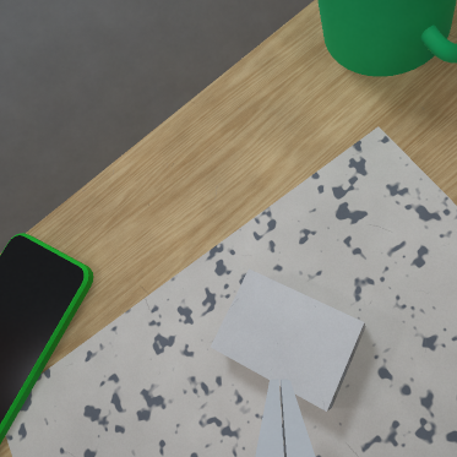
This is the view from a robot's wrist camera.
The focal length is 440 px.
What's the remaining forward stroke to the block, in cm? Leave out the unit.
3.3
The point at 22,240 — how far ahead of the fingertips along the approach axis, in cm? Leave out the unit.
12.0
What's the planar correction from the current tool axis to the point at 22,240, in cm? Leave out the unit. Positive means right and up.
-16.0, 1.6
